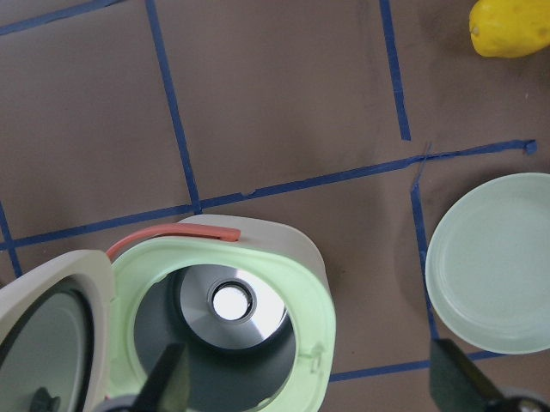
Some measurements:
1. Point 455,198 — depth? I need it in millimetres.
Roughly 432 millimeters
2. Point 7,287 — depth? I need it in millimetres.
Roughly 215 millimeters
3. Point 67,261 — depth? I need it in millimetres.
Roughly 244 millimeters
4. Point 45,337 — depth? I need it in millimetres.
Roughly 255 millimeters
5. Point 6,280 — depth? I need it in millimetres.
Roughly 489 millimeters
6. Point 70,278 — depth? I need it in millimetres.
Roughly 253 millimeters
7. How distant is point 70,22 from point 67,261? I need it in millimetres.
Roughly 315 millimeters
